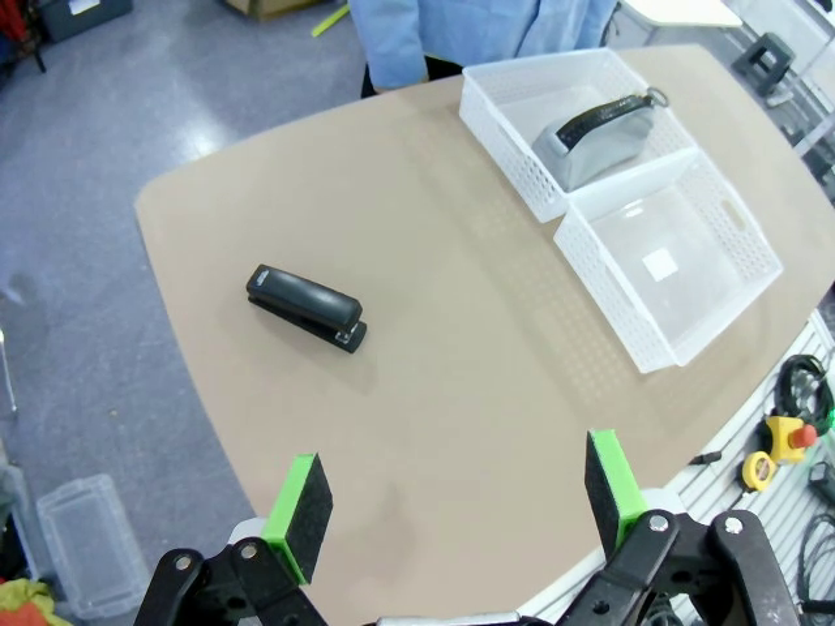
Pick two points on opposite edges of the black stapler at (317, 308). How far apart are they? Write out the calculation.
True size: about 12.1 cm
Edges: (252, 275), (365, 332)
Apparent size = sqrt((365 - 252)^2 + (332 - 275)^2) = 127 px
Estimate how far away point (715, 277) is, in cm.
57.7
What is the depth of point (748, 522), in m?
0.08
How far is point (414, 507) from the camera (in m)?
0.41
